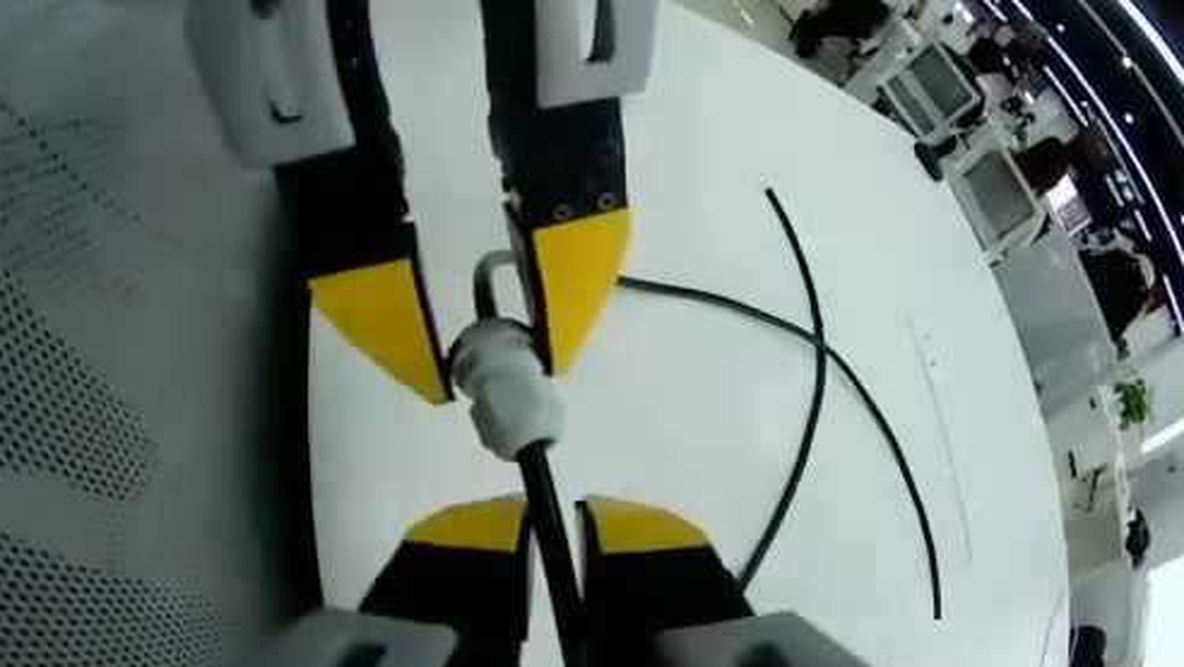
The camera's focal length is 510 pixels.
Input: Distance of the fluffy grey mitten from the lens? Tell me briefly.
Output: This photo doesn't show any fluffy grey mitten.
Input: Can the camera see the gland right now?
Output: yes
